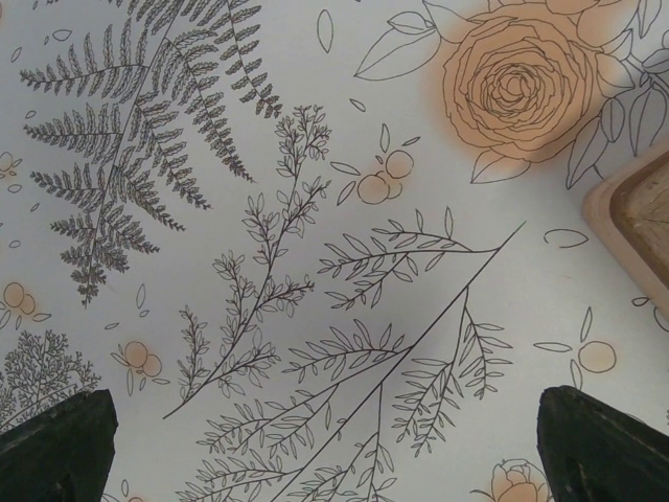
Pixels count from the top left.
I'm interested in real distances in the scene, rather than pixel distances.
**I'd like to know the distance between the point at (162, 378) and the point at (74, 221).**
~7 centimeters

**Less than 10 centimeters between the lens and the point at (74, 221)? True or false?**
false

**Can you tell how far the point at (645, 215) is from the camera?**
Depth: 10 centimeters.

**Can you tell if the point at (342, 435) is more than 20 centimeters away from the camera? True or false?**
false

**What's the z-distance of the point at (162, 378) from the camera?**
About 16 centimeters from the camera.

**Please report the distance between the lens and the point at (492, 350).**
About 13 centimeters.

